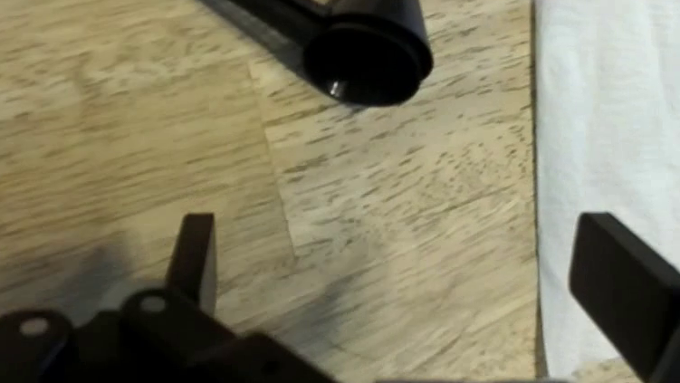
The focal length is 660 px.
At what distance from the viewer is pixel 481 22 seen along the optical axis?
0.224 m

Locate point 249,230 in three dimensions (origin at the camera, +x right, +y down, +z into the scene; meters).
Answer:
(-0.027, 0.011, 0.194)

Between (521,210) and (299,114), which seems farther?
(521,210)

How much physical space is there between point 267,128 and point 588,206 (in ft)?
0.427

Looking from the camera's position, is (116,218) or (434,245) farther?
(434,245)

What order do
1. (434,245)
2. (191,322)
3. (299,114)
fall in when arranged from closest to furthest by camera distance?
(191,322) < (299,114) < (434,245)

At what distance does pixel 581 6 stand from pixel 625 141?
0.055m

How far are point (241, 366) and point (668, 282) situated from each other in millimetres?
87

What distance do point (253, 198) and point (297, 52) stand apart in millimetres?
45

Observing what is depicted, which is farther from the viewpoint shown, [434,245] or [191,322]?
[434,245]

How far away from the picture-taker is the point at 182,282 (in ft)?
0.408

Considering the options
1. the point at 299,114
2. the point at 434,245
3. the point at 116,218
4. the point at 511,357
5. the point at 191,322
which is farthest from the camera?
the point at 511,357

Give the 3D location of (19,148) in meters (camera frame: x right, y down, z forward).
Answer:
(-0.081, -0.011, 0.160)

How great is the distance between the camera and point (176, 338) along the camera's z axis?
0.105 meters

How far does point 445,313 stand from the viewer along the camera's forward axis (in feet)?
0.760

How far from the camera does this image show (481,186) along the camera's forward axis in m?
0.232

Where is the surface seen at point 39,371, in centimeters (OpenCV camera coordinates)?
(-4.4, 2.6, 9.4)

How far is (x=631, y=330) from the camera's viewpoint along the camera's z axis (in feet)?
0.469

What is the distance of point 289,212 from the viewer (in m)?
0.199

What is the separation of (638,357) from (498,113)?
0.109 meters

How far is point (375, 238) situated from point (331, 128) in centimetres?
3.9

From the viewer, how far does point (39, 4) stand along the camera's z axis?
158 mm

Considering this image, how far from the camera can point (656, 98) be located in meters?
0.266
